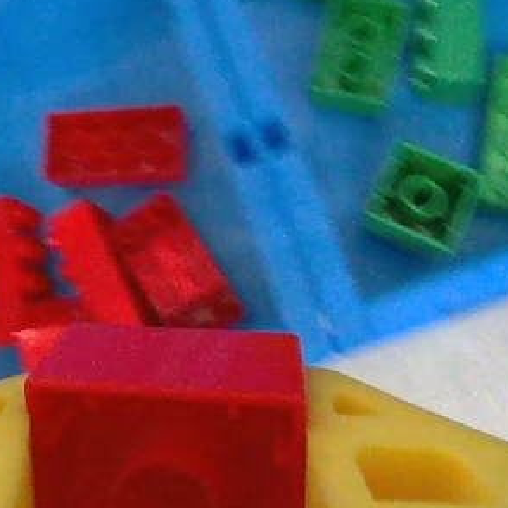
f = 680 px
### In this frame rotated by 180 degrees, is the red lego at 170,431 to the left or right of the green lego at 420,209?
right

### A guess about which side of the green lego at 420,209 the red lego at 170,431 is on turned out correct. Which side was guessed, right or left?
left

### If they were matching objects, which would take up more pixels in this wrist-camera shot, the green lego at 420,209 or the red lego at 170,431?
the red lego

